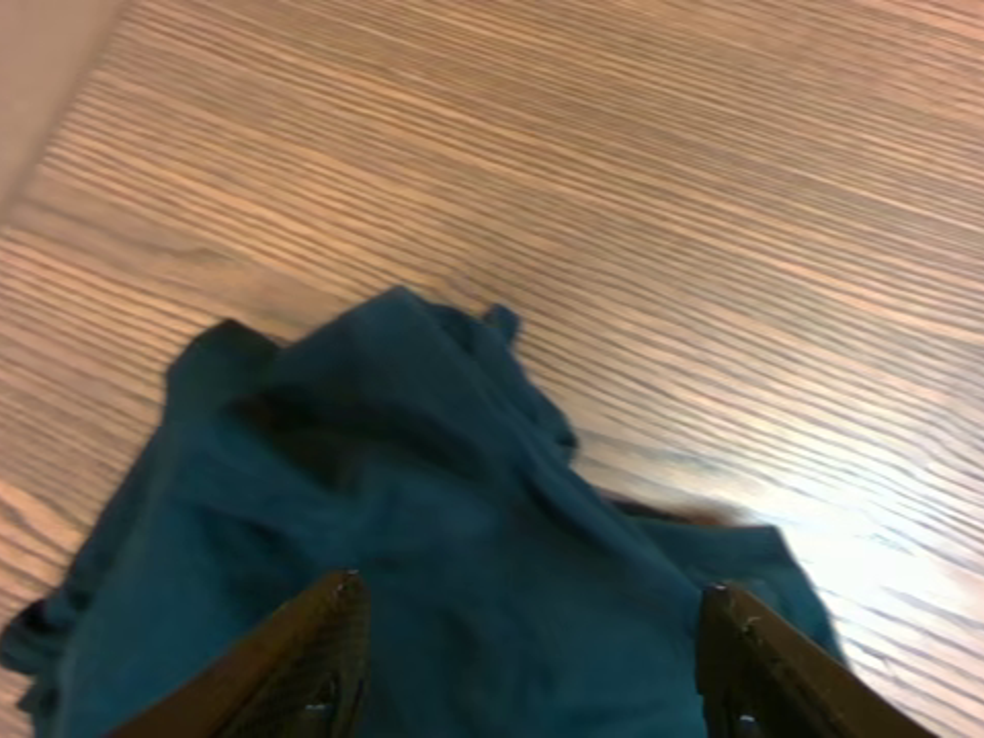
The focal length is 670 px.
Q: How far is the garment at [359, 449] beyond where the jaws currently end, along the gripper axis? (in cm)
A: ~10.9 centimetres.
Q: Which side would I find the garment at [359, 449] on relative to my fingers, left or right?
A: Left.
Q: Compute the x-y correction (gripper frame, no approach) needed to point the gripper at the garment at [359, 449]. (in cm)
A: 5.6 centimetres to the left; 4.5 centimetres down.
